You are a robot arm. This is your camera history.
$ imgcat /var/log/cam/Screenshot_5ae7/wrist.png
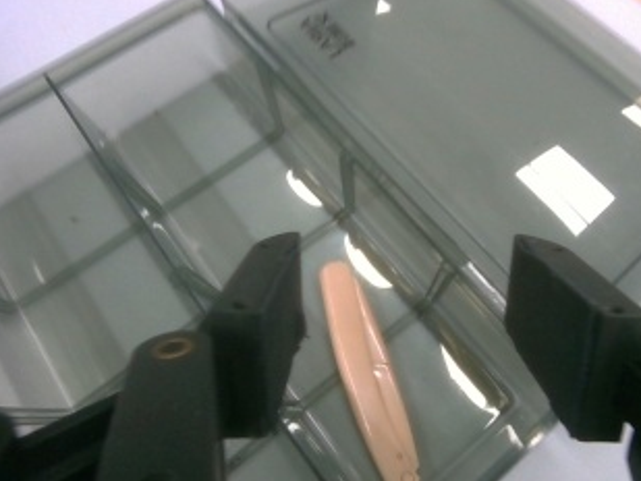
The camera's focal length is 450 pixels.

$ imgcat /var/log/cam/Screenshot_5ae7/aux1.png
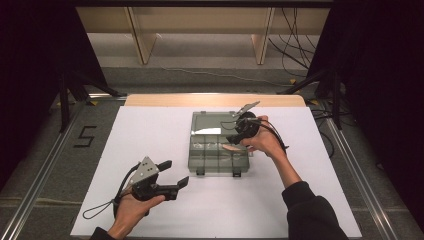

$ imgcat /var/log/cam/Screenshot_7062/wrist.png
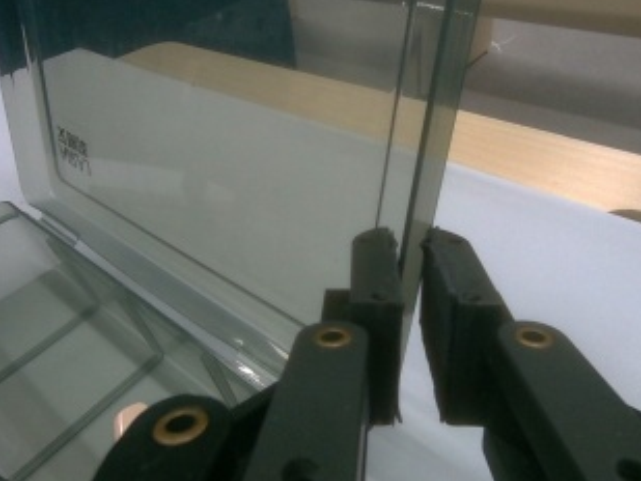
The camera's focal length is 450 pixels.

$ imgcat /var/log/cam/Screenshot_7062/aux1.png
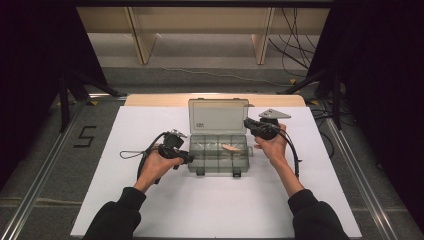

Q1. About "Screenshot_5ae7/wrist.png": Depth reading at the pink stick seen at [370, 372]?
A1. 15.2 centimetres

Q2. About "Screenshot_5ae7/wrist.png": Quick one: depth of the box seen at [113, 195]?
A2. 19.7 centimetres

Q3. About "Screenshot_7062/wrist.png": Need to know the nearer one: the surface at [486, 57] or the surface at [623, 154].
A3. the surface at [623, 154]

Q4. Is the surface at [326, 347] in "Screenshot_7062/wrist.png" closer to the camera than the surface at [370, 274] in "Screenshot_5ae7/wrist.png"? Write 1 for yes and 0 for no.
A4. 1

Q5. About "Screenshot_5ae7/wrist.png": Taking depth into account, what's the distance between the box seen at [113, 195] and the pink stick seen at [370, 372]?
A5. 12.9 centimetres

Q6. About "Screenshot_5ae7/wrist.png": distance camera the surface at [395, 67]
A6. 20.8 centimetres

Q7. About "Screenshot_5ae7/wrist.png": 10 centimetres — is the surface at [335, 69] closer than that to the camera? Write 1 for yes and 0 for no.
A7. 0

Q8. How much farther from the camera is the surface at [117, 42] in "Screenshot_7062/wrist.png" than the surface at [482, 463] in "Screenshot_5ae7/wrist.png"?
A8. 2.2 centimetres

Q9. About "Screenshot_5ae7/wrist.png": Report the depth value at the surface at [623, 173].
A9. 17.9 centimetres

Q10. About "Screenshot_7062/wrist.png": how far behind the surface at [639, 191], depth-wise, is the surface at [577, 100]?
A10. 135.3 centimetres

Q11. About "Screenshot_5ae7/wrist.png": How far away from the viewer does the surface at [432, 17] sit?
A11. 21.7 centimetres

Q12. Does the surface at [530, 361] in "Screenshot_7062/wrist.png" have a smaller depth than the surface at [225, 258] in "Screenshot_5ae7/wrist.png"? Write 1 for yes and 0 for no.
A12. 1

